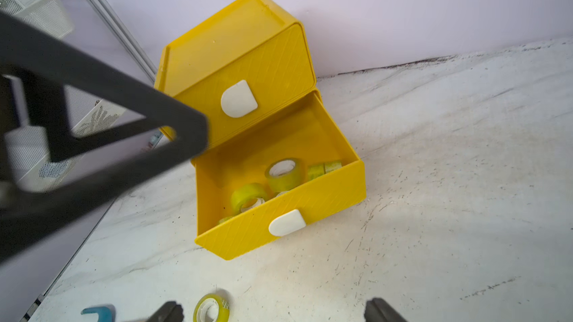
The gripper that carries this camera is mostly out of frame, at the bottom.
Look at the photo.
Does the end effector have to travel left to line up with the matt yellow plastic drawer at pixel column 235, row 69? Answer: yep
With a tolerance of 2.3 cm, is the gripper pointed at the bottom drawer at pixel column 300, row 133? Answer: nope
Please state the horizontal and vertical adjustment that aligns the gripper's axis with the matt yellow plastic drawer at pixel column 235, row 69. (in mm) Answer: Move 40 mm left and 81 mm up.
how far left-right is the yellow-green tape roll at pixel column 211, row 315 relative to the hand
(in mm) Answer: Should be 89 mm left.
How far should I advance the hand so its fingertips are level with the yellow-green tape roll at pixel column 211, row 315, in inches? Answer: 5.9 in more.
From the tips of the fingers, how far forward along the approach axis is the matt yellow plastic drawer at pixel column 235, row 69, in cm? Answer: 20.3 cm from the fingertips.
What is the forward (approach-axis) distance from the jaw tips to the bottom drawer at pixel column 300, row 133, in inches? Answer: 10.9 in ahead.
